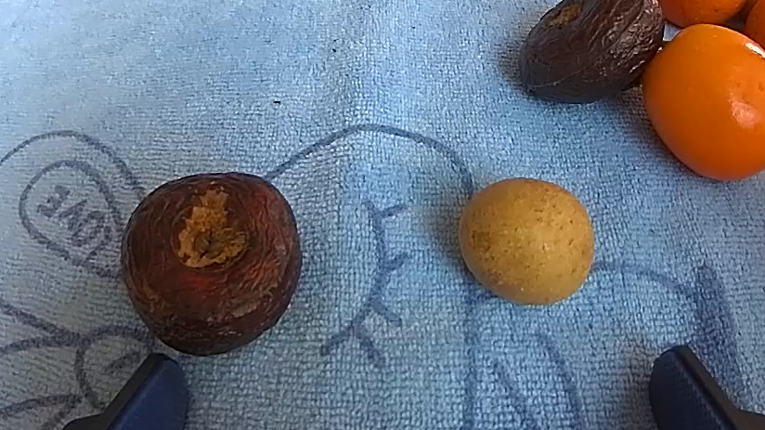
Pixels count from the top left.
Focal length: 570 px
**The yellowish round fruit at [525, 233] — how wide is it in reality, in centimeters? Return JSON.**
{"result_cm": 2.7}

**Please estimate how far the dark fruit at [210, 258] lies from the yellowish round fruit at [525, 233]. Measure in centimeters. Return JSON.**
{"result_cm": 6.0}

